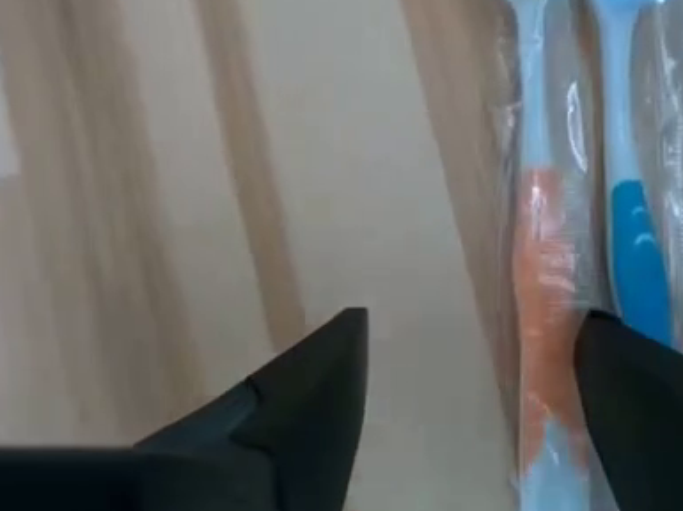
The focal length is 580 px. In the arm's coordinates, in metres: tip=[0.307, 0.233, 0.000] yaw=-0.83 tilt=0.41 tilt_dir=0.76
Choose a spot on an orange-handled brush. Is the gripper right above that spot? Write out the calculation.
Orange-handled brush: pixel (534, 249)
Going straight down, the gripper lands at: (469, 326)
Offset right in the picture ≈ 0.014 m
Offset up in the picture ≈ 0.017 m
Picture right, in the arm's axes = (cos(yaw), sin(yaw)) = (cos(-0.83), sin(-0.83)) = (0.675, -0.738)
Picture up, in the arm's axes = (-sin(yaw), cos(yaw)) = (0.738, 0.675)
Move = offset right × picture right + offset up × picture up = 0.014 × (0.675, -0.738) + 0.017 × (0.738, 0.675) = (0.022, 0.001) m
New position = tip + move = (0.307, 0.233) + (0.022, 0.001) = (0.329, 0.234) m
Length of the move = √(0.022² + 0.001²) = 0.022 m
Lined up (within 0.02 m)? 0.022 ≥ 0.02, so no
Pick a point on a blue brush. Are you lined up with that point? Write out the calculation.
Blue brush: pixel (635, 251)
Going straight down, the gripper lands at: (469, 326)
Offset right in the picture ≈ 0.034 m
Offset up in the picture ≈ 0.016 m
Picture right, in the arm's axes = (cos(yaw), sin(yaw)) = (cos(-0.83), sin(-0.83)) = (0.675, -0.738)
Picture up, in the arm's axes = (-sin(yaw), cos(yaw)) = (0.738, 0.675)
Move = offset right × picture right + offset up × picture up = 0.034 × (0.675, -0.738) + 0.016 × (0.738, 0.675) = (0.035, -0.014) m
New position = tip + move = (0.307, 0.233) + (0.035, -0.014) = (0.342, 0.219) m
Length of the move = √(0.035² + (-0.014)²) = 0.038 m
Lined up (within 0.02 m)? 0.038 ≥ 0.02, so no
